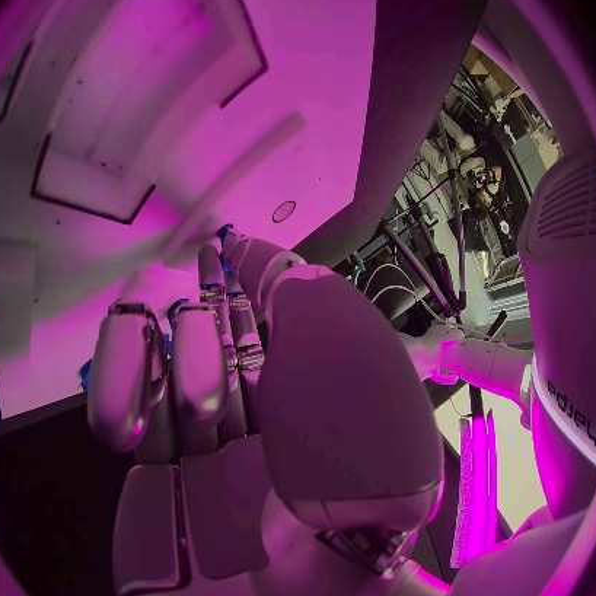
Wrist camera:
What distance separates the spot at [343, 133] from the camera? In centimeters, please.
About 12.8 centimeters
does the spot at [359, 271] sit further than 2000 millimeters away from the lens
Nope
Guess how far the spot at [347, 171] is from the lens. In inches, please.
About 7.1 inches
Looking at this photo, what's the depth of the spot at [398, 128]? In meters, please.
About 0.163 meters
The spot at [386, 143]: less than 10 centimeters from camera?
Nope
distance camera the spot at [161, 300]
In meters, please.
About 0.141 meters
